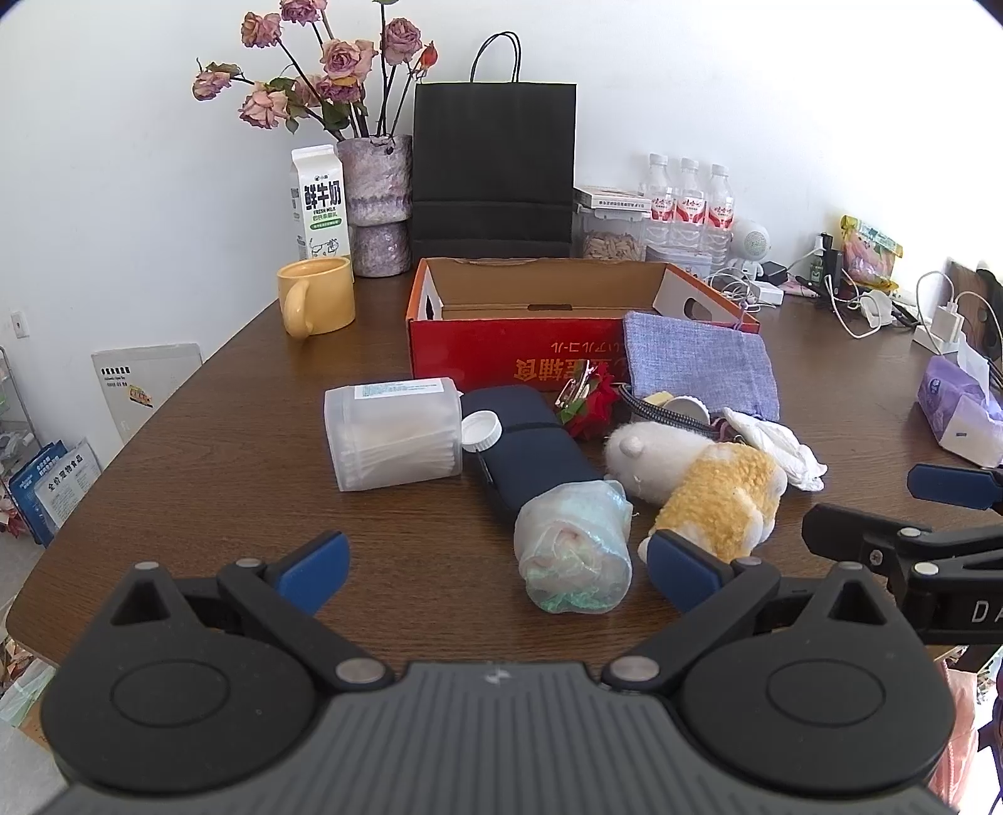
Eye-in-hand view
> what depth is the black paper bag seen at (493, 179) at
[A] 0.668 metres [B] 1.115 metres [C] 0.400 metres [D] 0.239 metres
A
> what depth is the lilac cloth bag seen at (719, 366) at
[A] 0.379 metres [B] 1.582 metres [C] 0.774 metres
A
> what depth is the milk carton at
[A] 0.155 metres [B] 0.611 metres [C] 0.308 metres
B
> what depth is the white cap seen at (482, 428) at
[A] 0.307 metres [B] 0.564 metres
A
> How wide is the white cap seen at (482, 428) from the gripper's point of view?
0.027 metres
